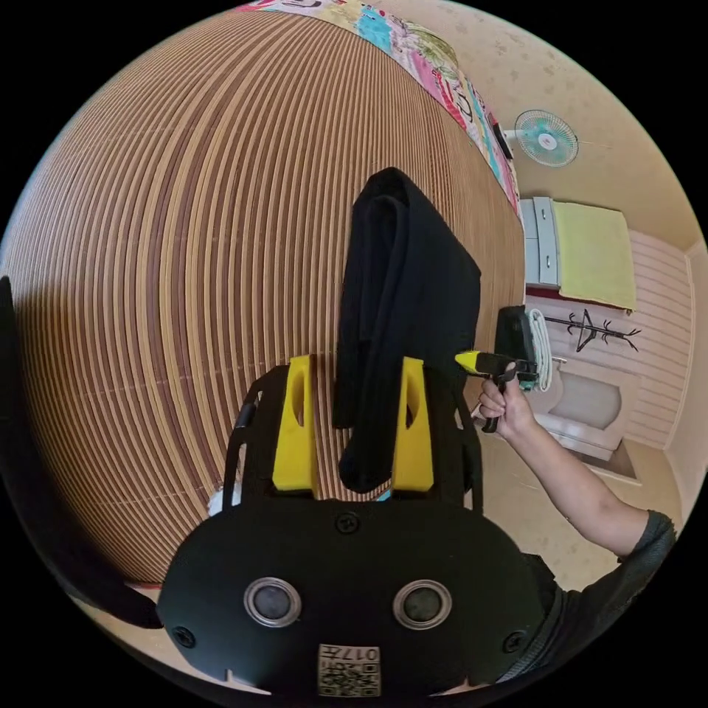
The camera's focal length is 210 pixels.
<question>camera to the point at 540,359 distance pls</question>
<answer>789 mm</answer>
